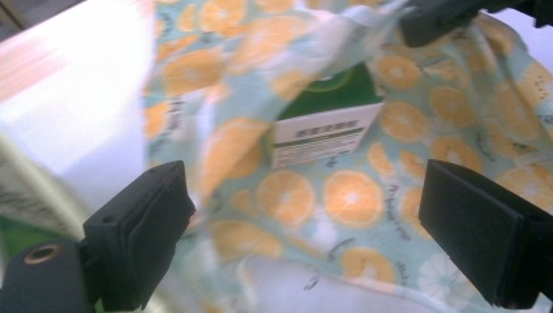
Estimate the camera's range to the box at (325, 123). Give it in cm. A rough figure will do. I'd estimate 19 cm.
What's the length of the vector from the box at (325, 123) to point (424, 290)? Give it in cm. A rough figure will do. 15 cm or so.
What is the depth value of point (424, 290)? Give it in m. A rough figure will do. That's 0.21 m.
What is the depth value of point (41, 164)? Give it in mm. About 228 mm.
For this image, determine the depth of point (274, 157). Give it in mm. Somewhere near 223 mm.
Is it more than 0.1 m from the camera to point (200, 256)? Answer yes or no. yes
